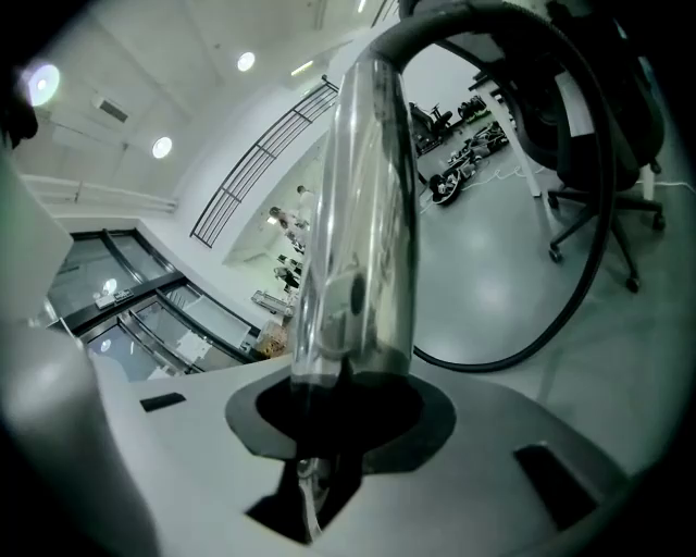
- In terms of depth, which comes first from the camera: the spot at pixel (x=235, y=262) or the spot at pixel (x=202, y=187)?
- the spot at pixel (x=202, y=187)
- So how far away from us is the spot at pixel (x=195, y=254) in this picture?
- 3.31m
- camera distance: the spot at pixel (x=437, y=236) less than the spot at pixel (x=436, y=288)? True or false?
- false
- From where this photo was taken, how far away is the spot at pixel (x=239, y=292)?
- 3.65m
